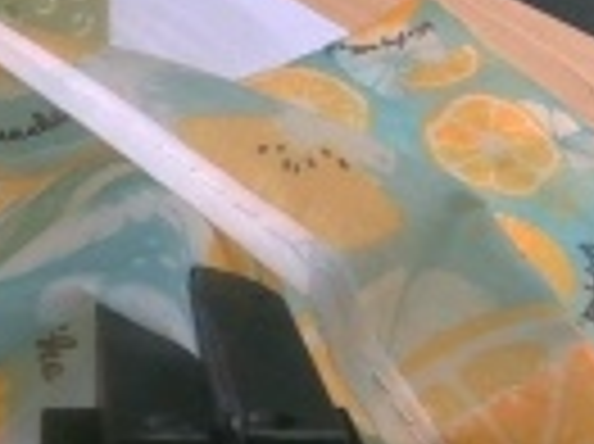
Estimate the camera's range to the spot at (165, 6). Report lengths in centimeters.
Its depth is about 44.6 cm.

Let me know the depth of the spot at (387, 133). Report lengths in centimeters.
Roughly 37.6 cm from the viewpoint.

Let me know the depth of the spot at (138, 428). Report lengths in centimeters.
That's 8.1 cm.

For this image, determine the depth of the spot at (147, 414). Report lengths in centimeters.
8.4 cm, roughly.

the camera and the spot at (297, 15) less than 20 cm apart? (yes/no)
no

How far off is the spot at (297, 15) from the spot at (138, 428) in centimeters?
Roughly 37.9 cm.

